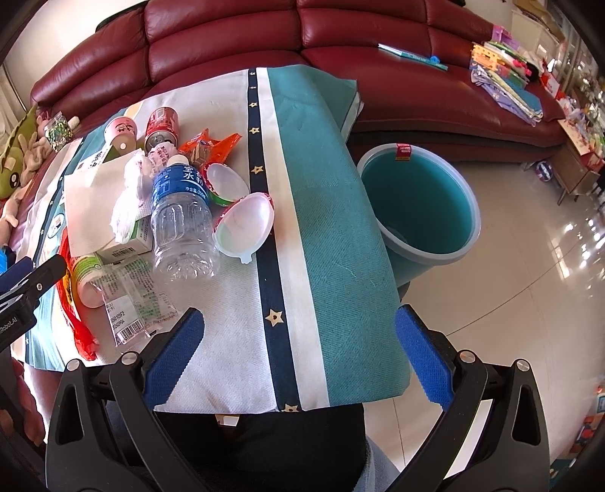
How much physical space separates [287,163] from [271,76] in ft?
1.041

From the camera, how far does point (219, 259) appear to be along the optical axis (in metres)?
0.207

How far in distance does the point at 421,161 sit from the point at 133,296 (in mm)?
493

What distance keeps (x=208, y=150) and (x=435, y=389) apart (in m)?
0.313

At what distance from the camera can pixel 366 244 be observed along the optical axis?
0.229 m

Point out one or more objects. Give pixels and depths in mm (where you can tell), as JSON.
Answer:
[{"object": "teal bin", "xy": [419, 200], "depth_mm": 457}, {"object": "clear plastic shell", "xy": [246, 223]}, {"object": "bottle", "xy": [182, 223], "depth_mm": 181}]

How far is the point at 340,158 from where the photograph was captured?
28.6cm

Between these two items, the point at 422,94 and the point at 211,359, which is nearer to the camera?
the point at 211,359

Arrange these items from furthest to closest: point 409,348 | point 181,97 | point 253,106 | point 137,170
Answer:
point 181,97 → point 253,106 → point 137,170 → point 409,348

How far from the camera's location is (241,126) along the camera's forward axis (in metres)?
0.332

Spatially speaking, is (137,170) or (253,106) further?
(253,106)

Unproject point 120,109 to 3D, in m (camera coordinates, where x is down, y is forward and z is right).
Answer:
(-0.546, 0.614, -0.730)

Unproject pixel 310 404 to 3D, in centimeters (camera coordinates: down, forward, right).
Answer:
(14.4, 17.4, 1.0)

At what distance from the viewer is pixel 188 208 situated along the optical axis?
19.1 cm

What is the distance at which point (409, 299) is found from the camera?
2.195 feet

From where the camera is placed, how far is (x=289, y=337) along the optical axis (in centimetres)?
19.2

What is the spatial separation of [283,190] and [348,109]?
16.12 inches

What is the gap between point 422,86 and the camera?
0.565 meters
